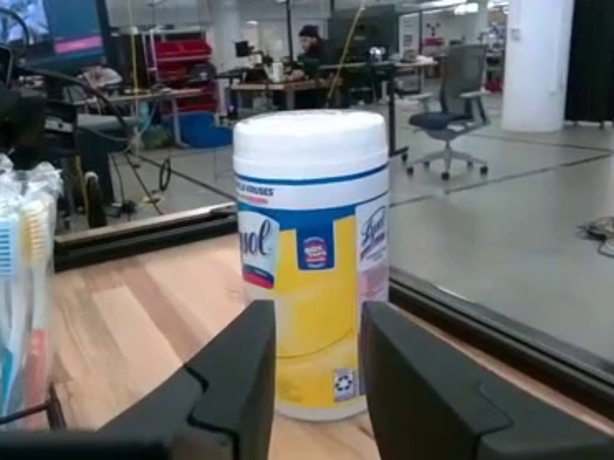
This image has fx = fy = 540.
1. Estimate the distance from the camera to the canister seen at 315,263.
0.4 m
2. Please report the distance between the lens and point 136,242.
0.8 m
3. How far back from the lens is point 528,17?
5.7 m
